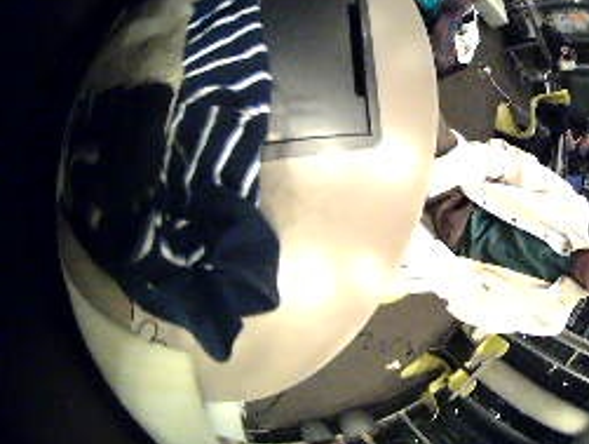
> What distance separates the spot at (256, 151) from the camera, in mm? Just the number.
130
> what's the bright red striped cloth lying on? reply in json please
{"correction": "the striped cloth is dark navy with white stripes, not bright red", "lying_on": "a pale, shiny surface"}
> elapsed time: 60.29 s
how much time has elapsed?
60.29 seconds have elapsed.
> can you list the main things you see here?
striped cloth, pale surface, dark panel, white cloth, yellow objects
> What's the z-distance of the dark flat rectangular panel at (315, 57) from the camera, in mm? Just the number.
125
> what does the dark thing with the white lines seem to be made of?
it looks like it's made of soft fabric.
